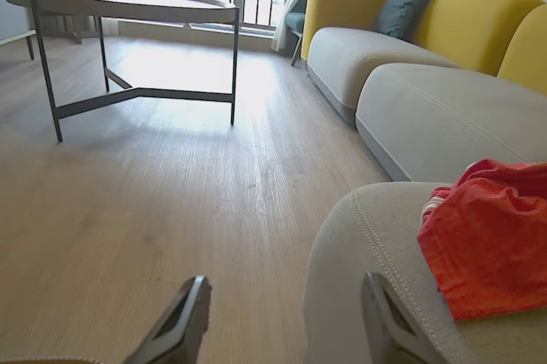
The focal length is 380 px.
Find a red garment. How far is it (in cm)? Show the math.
Position in the image: (513, 250)
Endpoints: (514, 164), (536, 308)
Size in the image = sqrt((536 - 514)**2 + (308 - 164)**2) = 146 px
True size ~ 10.9 cm
Depth = focal length * true size / size in the image = 380 * 10.9 / 146 = 28.4 cm
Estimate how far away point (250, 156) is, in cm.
141.4
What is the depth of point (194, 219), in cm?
102.6
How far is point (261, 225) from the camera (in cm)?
103.2
